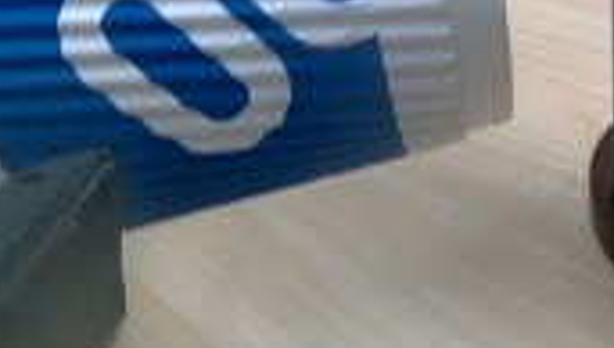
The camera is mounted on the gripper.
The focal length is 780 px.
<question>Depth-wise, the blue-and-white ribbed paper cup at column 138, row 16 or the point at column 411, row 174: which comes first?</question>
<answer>The blue-and-white ribbed paper cup at column 138, row 16.</answer>
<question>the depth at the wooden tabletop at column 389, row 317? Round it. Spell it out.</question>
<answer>Eight inches.</answer>
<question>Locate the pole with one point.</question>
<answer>No pole visible.</answer>
